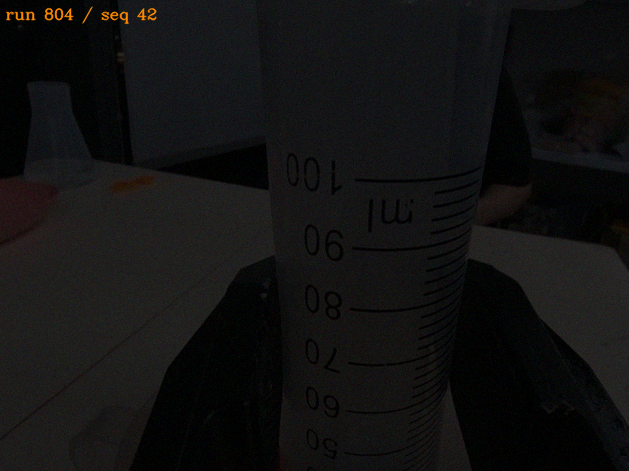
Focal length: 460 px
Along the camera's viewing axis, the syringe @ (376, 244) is 0.066 metres out.
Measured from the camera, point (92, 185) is 0.617 metres away.
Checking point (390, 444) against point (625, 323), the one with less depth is point (390, 444).
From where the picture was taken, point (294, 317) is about 0.078 metres away.
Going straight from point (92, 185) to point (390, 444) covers 0.631 metres.
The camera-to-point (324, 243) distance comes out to 0.068 metres.
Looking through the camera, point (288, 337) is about 0.081 metres away.
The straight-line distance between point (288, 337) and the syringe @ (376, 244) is 0.026 metres.
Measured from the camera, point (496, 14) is 0.063 metres away.
